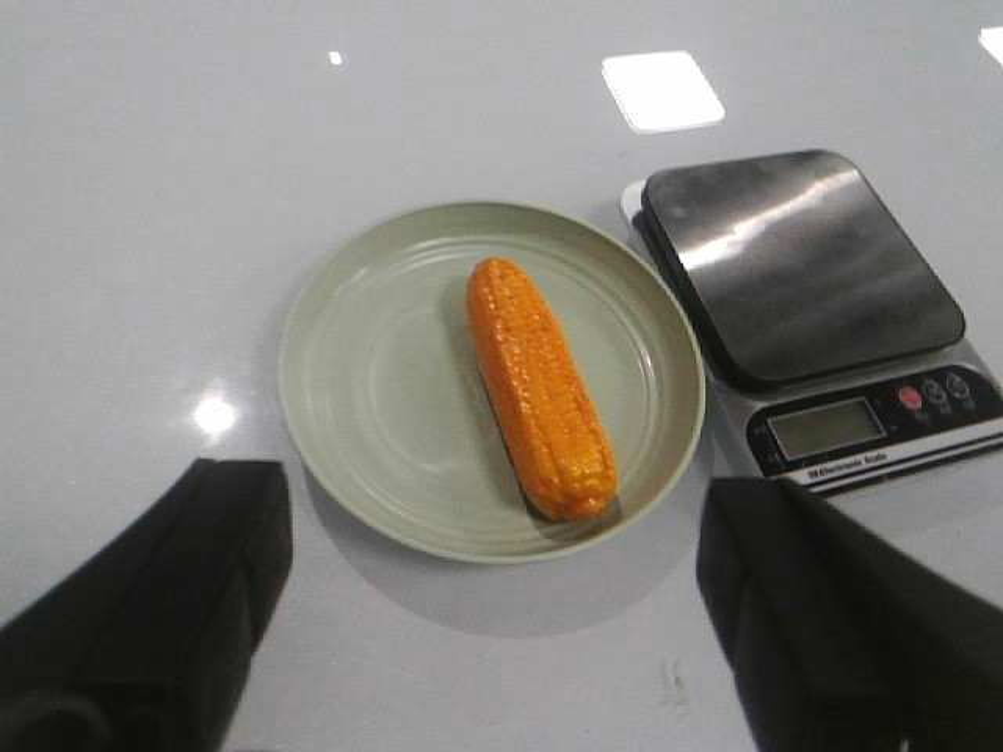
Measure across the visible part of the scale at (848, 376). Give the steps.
Real size ≈ 18.9 cm
Edges: (751, 159), (889, 476)
Apparent size = sqrt((889 - 751)^2 + (476 - 159)^2) = 346 px
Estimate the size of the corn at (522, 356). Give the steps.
Real size ≈ 13.2 cm
Edges: (485, 260), (586, 520)
Apparent size = sqrt((586 - 485)^2 + (520 - 260)^2) = 279 px
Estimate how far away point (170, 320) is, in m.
0.38
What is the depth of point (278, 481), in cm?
10.2
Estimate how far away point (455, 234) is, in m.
0.41
